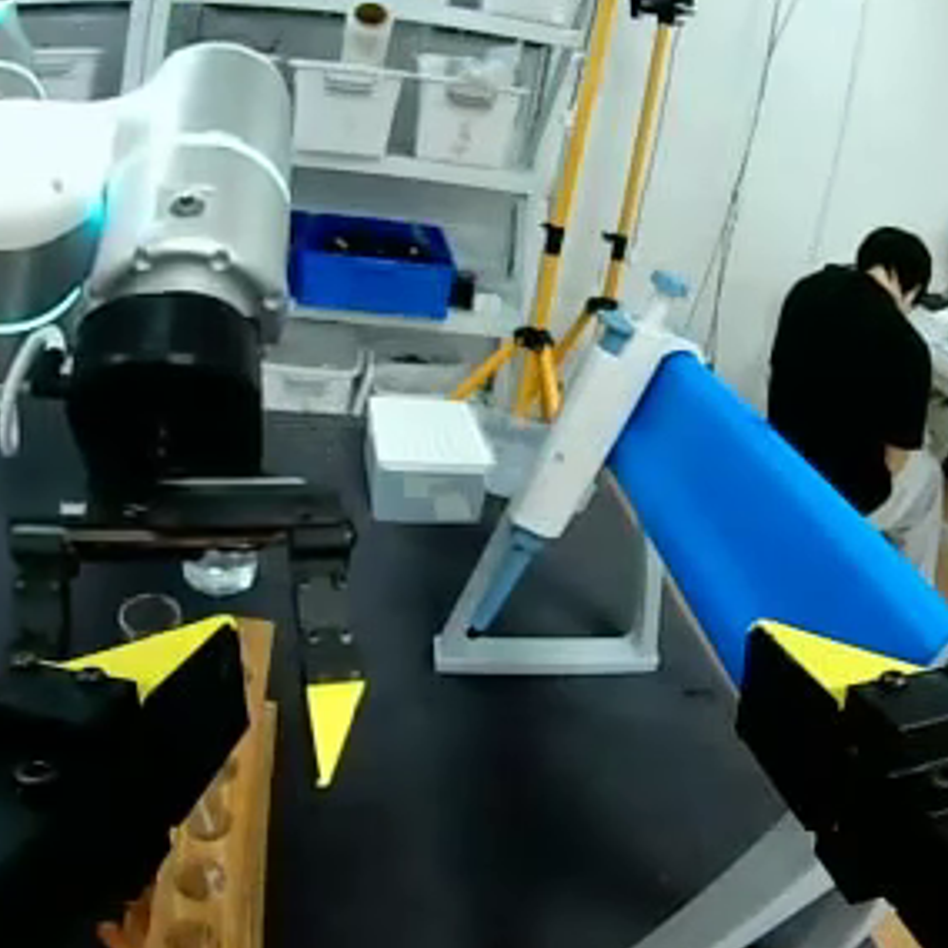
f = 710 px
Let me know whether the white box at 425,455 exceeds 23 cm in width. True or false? False
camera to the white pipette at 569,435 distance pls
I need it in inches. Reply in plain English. The white pipette at 569,435 sits 13.3 in from the camera.
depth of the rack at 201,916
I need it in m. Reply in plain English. In camera coordinates, the rack at 201,916 has a depth of 0.193 m.
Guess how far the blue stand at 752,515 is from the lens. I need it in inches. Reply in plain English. From the viewpoint of this photo, the blue stand at 752,515 is 9.2 in away.
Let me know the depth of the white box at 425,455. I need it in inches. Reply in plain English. The white box at 425,455 has a depth from the camera of 24.3 in.
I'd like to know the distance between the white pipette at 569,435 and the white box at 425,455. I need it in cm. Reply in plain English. The 3D distance between the white pipette at 569,435 and the white box at 425,455 comes to 29.8 cm.
